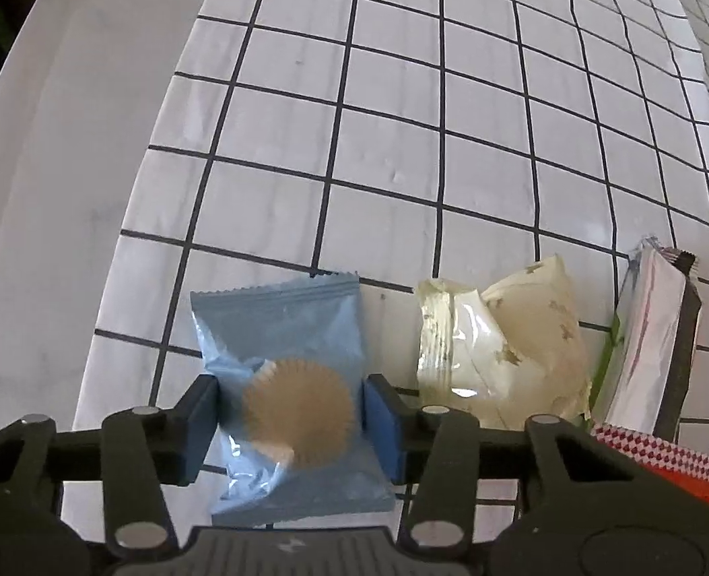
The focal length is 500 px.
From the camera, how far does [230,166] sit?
0.189 m

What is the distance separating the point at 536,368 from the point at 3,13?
2.297 ft

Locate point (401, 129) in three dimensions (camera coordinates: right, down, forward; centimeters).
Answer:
(2.1, -6.8, 21.2)

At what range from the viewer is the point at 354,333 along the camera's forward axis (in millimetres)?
155

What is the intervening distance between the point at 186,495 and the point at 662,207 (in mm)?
268

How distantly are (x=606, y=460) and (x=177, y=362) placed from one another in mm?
138

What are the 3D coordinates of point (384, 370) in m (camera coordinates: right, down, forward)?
(0.011, 0.030, 0.181)

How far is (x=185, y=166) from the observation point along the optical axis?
0.185 metres

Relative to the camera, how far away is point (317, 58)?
21.3 cm

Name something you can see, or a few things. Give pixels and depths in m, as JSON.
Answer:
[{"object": "blue snack packet", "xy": [288, 396], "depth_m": 0.140}, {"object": "cream packet", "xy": [497, 349], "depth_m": 0.148}]

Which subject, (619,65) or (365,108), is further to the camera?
(619,65)

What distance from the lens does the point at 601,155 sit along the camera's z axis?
0.778 feet

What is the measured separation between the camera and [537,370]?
0.148 meters

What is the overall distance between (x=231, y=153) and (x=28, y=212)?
0.281 ft

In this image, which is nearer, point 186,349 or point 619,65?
point 186,349

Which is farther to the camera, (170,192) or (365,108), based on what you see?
(365,108)

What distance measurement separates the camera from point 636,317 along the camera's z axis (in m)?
0.191

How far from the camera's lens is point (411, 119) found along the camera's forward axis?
0.214 meters
